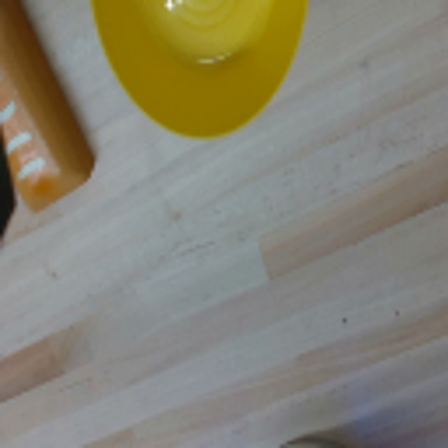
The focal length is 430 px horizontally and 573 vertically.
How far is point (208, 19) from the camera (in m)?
0.278
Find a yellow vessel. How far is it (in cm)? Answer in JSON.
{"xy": [197, 57], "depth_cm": 28.5}
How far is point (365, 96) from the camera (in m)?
0.293
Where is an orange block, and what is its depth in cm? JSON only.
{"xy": [36, 120], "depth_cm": 28.7}
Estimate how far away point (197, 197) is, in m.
0.326
